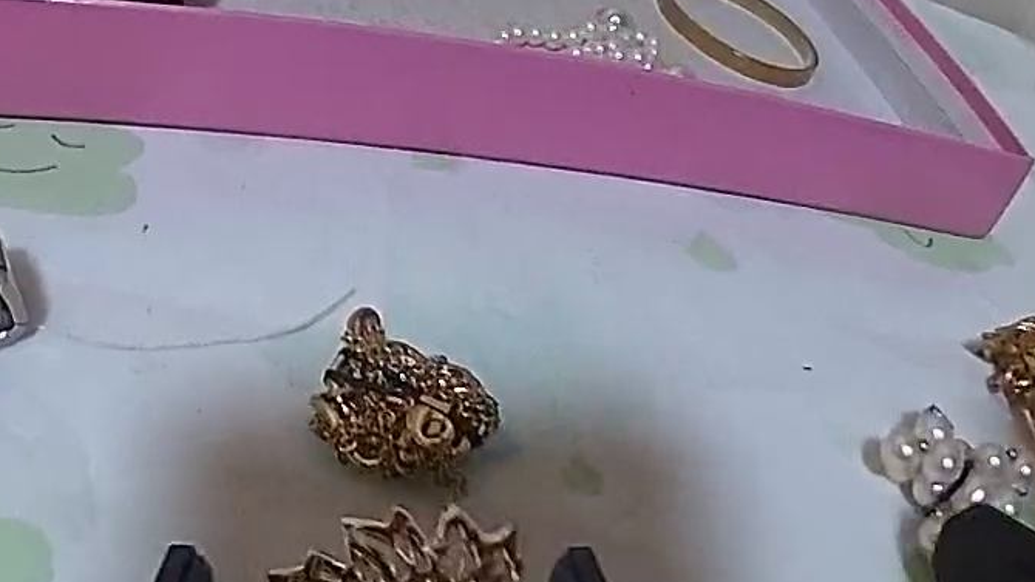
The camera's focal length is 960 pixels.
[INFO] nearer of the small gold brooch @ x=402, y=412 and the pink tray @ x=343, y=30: small gold brooch
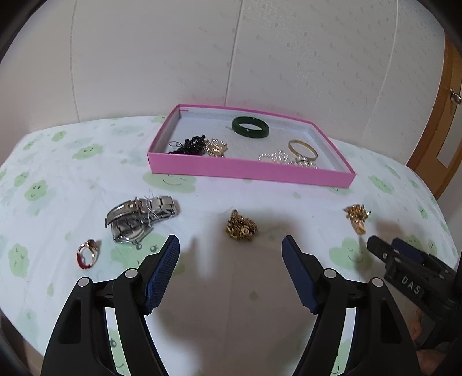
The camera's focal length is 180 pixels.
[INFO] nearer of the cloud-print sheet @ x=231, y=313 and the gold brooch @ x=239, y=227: cloud-print sheet
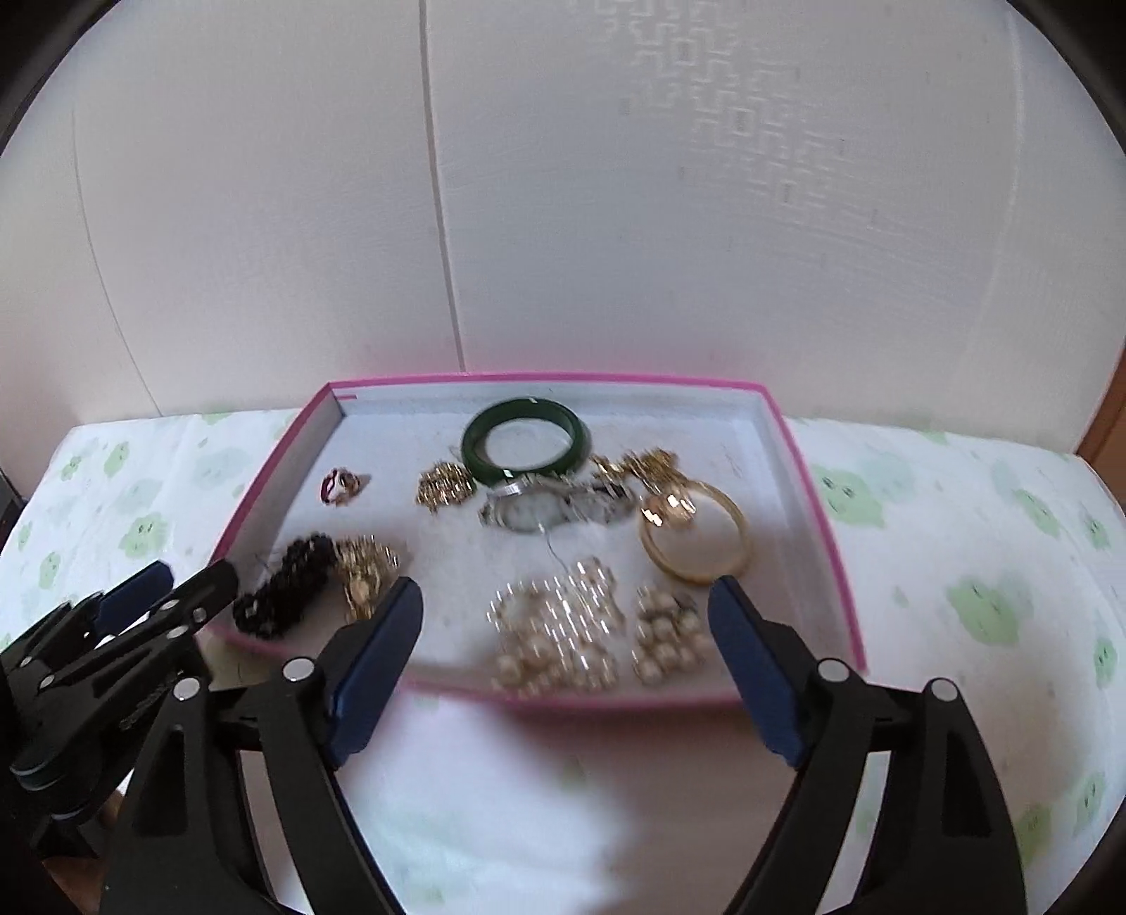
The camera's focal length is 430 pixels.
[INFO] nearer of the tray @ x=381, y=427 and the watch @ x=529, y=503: watch
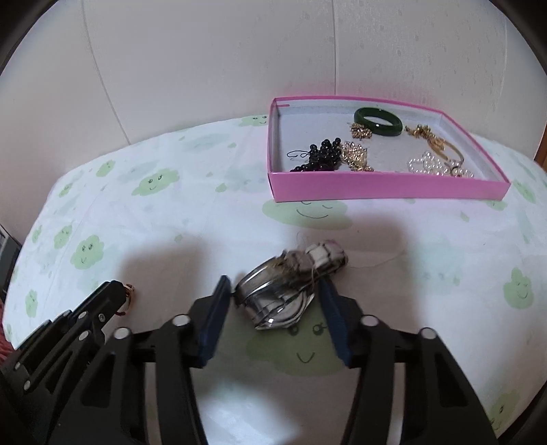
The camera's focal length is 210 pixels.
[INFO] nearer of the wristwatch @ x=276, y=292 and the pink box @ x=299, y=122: wristwatch
